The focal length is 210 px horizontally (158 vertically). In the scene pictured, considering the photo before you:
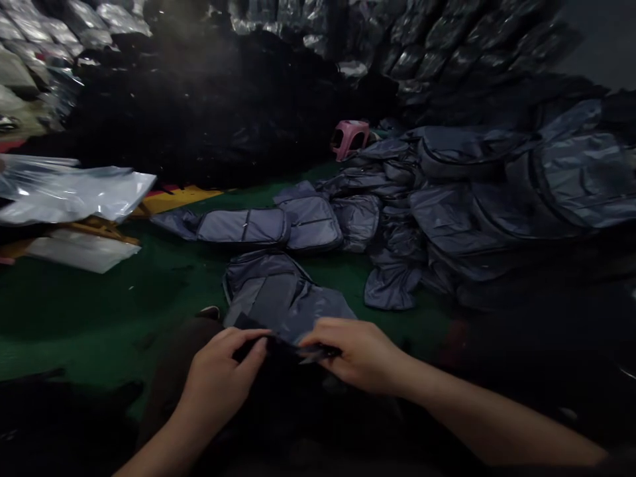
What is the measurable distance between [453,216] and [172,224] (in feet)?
4.77

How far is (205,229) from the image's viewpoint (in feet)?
3.60

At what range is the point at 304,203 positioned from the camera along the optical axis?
130.0cm

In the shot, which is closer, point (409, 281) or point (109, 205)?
point (109, 205)

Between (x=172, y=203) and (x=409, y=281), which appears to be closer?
(x=409, y=281)

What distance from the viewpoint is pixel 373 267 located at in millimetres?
1209

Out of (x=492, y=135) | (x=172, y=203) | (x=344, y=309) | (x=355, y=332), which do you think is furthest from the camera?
(x=172, y=203)

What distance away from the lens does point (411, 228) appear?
1245mm

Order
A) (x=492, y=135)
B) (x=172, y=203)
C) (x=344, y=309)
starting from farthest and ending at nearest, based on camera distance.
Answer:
(x=172, y=203) → (x=492, y=135) → (x=344, y=309)

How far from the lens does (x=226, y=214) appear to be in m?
1.19

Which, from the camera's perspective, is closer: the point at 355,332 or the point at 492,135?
the point at 355,332

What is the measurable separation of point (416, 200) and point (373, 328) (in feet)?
3.45

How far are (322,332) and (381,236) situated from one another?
3.777 feet

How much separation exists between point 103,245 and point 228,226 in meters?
0.65

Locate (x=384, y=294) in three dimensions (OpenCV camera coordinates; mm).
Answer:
(332, 378, 1092)

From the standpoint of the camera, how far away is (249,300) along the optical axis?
29.51 inches

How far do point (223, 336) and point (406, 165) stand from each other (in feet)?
4.78

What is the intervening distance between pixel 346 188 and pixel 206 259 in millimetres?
1138

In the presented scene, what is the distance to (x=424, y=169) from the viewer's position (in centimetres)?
117.1

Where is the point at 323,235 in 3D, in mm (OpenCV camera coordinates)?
(23, -24, 1150)

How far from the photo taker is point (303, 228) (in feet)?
4.00

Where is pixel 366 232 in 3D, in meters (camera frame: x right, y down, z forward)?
(0.254, -0.040, 1.157)

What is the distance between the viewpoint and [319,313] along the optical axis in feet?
1.28
